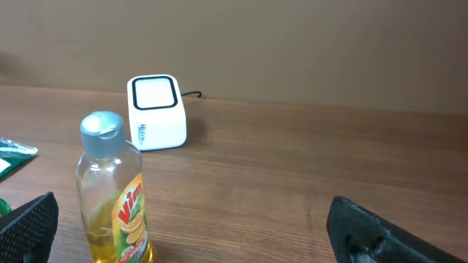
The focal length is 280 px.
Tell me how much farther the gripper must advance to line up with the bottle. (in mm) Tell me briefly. Approx. 94 millimeters.
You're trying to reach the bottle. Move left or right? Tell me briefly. Looks like left.
